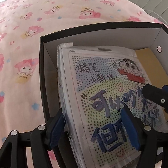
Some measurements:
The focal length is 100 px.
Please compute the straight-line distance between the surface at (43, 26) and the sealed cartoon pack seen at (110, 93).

387 millimeters

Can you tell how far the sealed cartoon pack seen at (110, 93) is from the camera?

125 millimeters

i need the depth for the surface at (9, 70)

251 millimeters

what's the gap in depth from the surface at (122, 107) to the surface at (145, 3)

197 millimeters

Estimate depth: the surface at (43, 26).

344 millimeters

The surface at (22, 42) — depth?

306 millimeters

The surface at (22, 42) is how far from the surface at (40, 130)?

357 millimeters

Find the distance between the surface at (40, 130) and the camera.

74 millimeters

